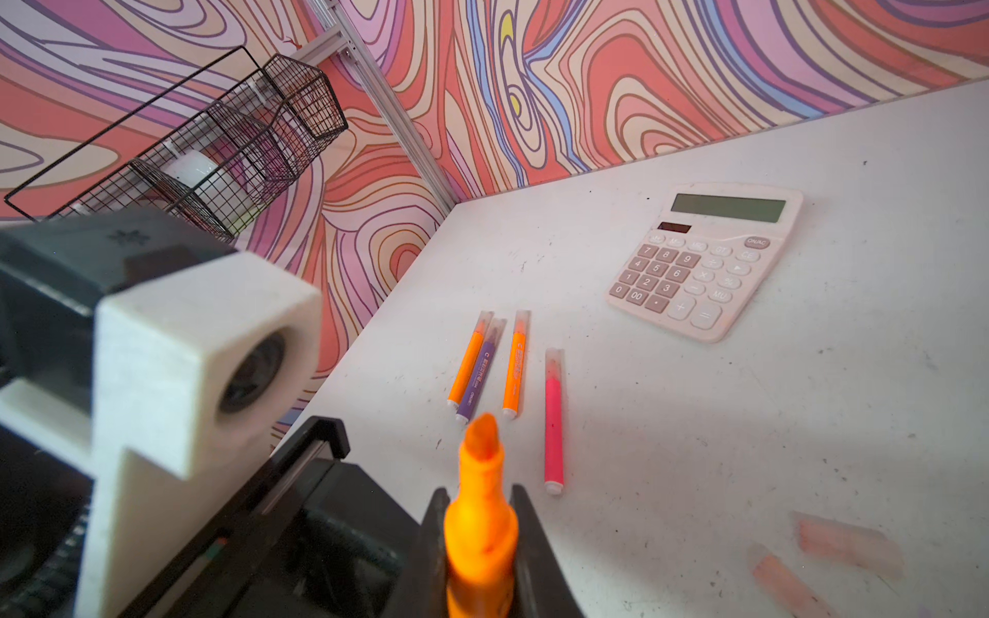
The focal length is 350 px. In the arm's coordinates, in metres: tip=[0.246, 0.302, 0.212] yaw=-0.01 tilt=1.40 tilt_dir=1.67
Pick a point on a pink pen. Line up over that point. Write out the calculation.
Pink pen: at (552, 423)
Spot straight below the gripper: (470, 505)
Gap right in the picture ≈ -0.026 m (as if seen from straight overhead; perspective puts the point's pixel right of the landing spot)
Gap up in the picture ≈ 0.141 m
Picture right, in the arm's axes = (cos(yaw), sin(yaw)) = (cos(-0.01), sin(-0.01)) = (1.000, -0.010)
Picture up, in the arm's axes = (-sin(yaw), cos(yaw)) = (0.010, 1.000)
Move = gap right × picture right + gap up × picture up = -0.026 × (1.000, -0.010) + 0.141 × (0.010, 1.000) = (-0.025, 0.141) m
Goal = tip + move = (0.246, 0.302) + (-0.025, 0.141) = (0.221, 0.443) m
Distance to move = √((-0.025)² + 0.141²) = 0.143 m
Lined up already (within 0.02 m)? 0.143 ≥ 0.02, so no
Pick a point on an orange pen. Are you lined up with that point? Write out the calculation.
Orange pen: at (482, 460)
Spot straight below the gripper: (470, 505)
Gap right in the picture ≈ 0.022 m
Gap up in the picture ≈ -0.010 m (as if seen from straight overhead; perspective puts the point's pixel above the landing spot)
Picture right, in the arm's axes = (cos(yaw), sin(yaw)) = (cos(-0.01), sin(-0.01)) = (1.000, -0.010)
Picture up, in the arm's axes = (-sin(yaw), cos(yaw)) = (0.010, 1.000)
Move = gap right × picture right + gap up × picture up = 0.022 × (1.000, -0.010) + (-0.010) × (0.010, 1.000) = (0.022, -0.010) m
Goal = tip + move = (0.246, 0.302) + (0.022, -0.010) = (0.268, 0.292) m
Distance to move = √(0.022² + (-0.010)²) = 0.024 m
Lined up (within 0.02 m)? 0.024 ≥ 0.02, so no
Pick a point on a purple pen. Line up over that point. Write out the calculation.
Purple pen: at (479, 370)
Spot straight below the gripper: (470, 505)
Gap right in the picture ≈ -0.100 m (as if seen from straight overhead; perspective puts the point's pixel right of the landing spot)
Gap up in the picture ≈ 0.236 m
Picture right, in the arm's axes = (cos(yaw), sin(yaw)) = (cos(-0.01), sin(-0.01)) = (1.000, -0.010)
Picture up, in the arm's axes = (-sin(yaw), cos(yaw)) = (0.010, 1.000)
Move = gap right × picture right + gap up × picture up = -0.100 × (1.000, -0.010) + 0.236 × (0.010, 1.000) = (-0.098, 0.237) m
Goal = tip + move = (0.246, 0.302) + (-0.098, 0.237) = (0.148, 0.539) m
Distance to move = √((-0.098)² + 0.237²) = 0.256 m
Lined up already (within 0.02 m)? 0.256 ≥ 0.02, so no
